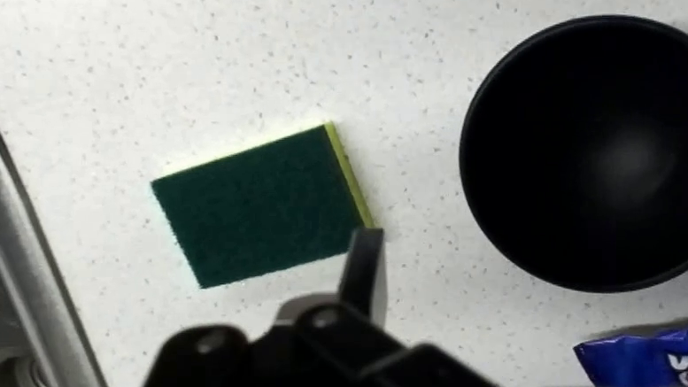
closer one (the spot at column 62, row 68, the spot at column 430, row 36) ... The spot at column 430, row 36.
the spot at column 434, row 243 ↔ the spot at column 319, row 245 distance ... 6 cm.
depth at the spot at column 319, row 245 ... 37 cm.
depth at the spot at column 434, row 243 ... 36 cm.
measured depth of the spot at column 405, row 168 ... 35 cm.
camera range to the spot at column 16, row 228 ... 44 cm.
